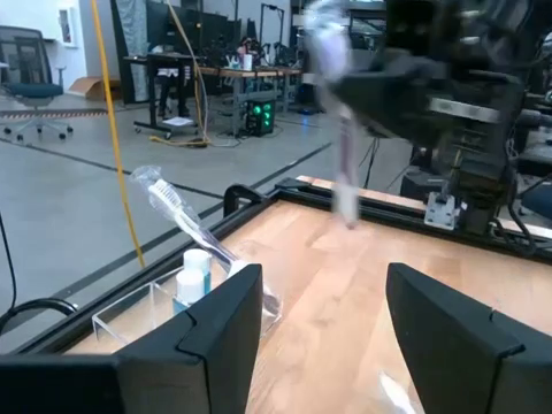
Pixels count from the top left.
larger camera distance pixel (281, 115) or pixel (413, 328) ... Pixel (281, 115).
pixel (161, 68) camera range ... 4415 millimeters.
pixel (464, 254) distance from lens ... 588 millimeters.
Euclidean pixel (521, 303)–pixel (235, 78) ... 4602 millimeters.
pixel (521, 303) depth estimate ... 477 millimeters.
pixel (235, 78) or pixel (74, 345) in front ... Pixel (74, 345).
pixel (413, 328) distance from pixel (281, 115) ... 6229 millimeters.
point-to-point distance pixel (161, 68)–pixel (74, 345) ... 4568 millimeters.
